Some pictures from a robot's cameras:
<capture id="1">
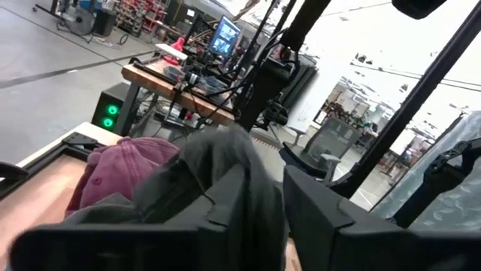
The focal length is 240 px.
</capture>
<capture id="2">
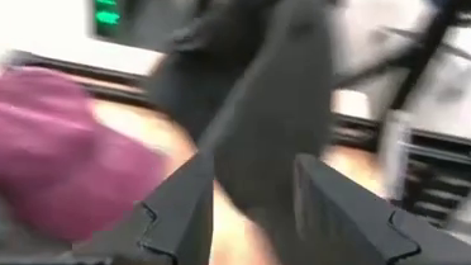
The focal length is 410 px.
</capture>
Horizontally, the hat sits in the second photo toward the left.
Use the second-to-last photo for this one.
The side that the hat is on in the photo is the left.
